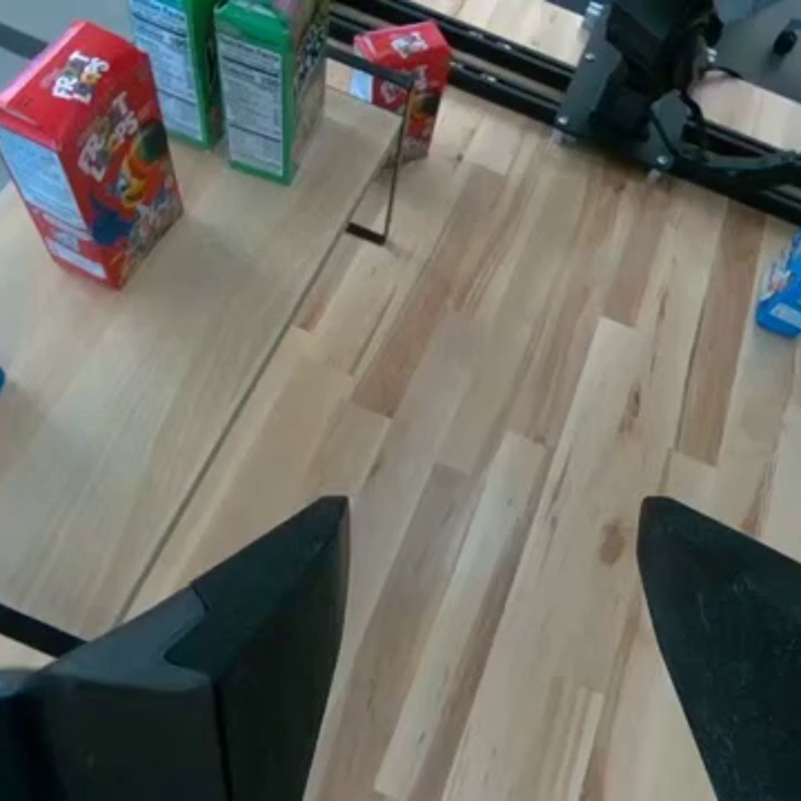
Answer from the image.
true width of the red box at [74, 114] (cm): 8.0
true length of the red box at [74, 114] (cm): 12.0
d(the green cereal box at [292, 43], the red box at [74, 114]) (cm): 12.6
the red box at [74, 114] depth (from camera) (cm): 32.4
